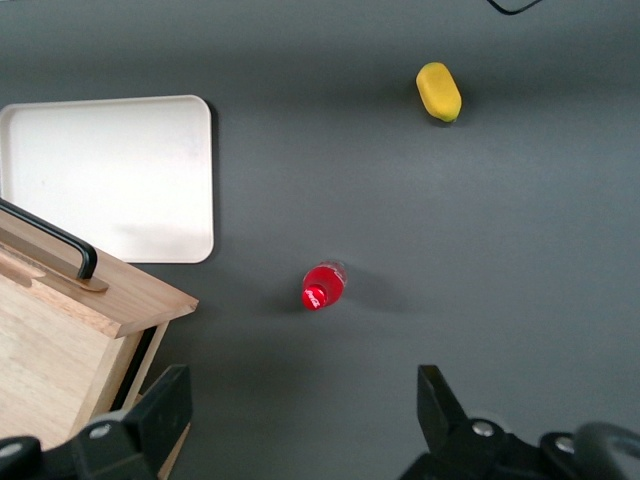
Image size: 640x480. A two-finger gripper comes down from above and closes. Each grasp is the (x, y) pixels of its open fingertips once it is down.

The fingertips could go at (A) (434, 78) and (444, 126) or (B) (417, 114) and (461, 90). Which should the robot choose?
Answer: B

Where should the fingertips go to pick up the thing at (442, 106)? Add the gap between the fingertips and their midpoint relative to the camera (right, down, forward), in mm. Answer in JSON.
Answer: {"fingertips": [[410, 101], [462, 88]], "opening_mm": 78, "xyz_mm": [165, -215, 566]}

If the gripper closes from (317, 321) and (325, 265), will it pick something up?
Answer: Yes

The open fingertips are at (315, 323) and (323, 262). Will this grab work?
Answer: Yes

